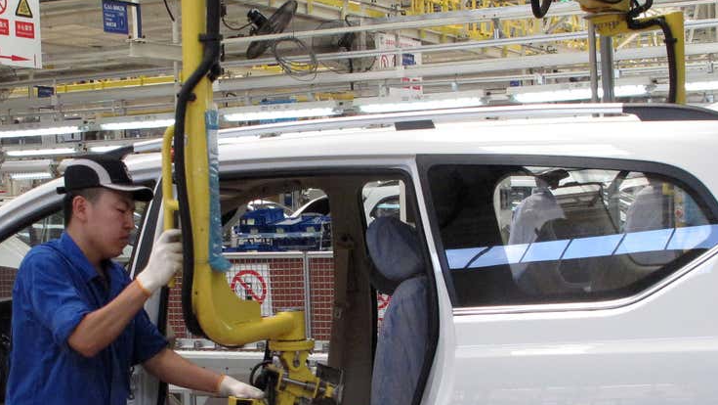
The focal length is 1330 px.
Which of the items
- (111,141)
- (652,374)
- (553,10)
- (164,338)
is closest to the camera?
(652,374)

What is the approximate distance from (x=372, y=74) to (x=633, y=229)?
10389mm

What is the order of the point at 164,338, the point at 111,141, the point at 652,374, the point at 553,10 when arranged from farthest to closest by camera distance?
the point at 111,141, the point at 553,10, the point at 164,338, the point at 652,374

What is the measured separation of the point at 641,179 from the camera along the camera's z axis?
11.9ft

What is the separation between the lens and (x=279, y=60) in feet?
42.5

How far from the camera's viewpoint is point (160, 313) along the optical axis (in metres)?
4.17

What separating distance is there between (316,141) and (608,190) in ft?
2.91

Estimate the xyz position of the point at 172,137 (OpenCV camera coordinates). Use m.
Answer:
(-0.54, -0.19, 3.81)

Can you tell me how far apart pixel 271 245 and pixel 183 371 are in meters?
9.17

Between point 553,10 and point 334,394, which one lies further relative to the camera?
point 553,10

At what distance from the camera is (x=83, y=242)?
3.79 metres

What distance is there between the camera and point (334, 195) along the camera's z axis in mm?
4969

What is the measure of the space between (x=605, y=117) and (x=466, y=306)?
0.72m

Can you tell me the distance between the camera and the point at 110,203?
3.76 m

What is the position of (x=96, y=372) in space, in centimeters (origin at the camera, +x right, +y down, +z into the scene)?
(-74, 48, 370)

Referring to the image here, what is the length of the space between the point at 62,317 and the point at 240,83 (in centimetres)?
1250

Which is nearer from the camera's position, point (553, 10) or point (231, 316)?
point (231, 316)

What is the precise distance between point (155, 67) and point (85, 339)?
13321 millimetres

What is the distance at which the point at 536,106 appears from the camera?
427 centimetres

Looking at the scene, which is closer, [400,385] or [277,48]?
[400,385]

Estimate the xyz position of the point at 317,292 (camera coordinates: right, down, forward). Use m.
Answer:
(-0.29, 0.64, 9.32)

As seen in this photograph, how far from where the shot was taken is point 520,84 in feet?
58.7

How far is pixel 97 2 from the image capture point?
1473cm
